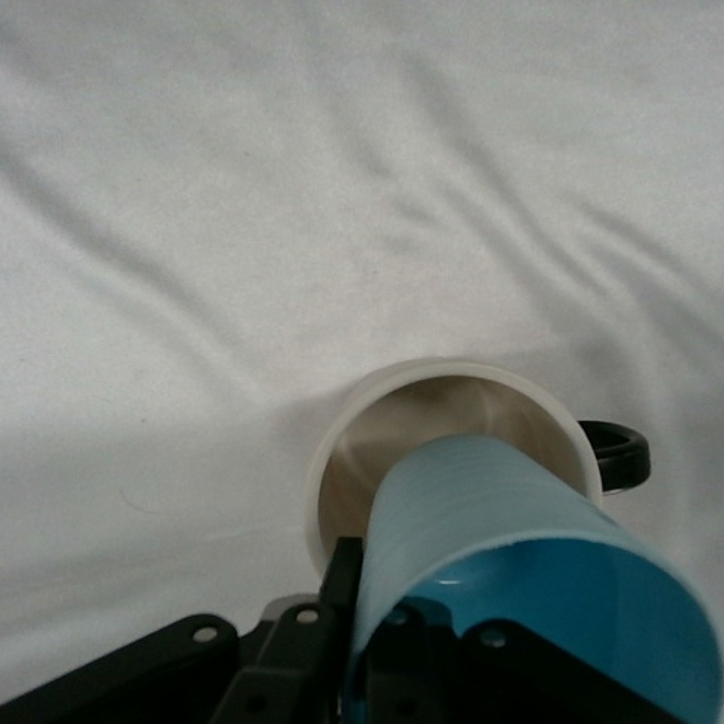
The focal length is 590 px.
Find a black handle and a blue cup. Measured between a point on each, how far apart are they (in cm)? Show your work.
Black handle: at (619, 453), depth ~ 20.6 cm
Blue cup: at (519, 560), depth ~ 19.0 cm
Difference in the image plane ~ 5.0 cm
Depth difference = 20.6 - 19.0 = 1.6 cm
Total distance = sqrt(difference in the image plane**2 + depth difference**2) = sqrt(5.0**2 + 1.6**2) = 5.2 cm
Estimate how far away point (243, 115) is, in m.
0.25
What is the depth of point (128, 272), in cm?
25.4
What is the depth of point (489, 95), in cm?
26.0
